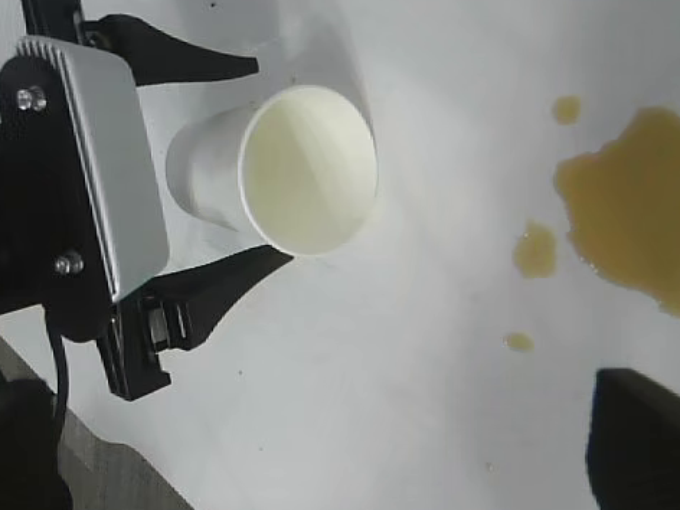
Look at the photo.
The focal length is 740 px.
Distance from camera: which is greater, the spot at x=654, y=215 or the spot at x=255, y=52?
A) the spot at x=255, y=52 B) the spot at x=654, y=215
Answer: A)
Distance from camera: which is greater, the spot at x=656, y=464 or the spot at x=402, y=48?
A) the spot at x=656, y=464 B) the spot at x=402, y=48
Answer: B)
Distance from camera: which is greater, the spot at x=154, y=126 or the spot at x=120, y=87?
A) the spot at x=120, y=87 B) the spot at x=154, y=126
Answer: B)
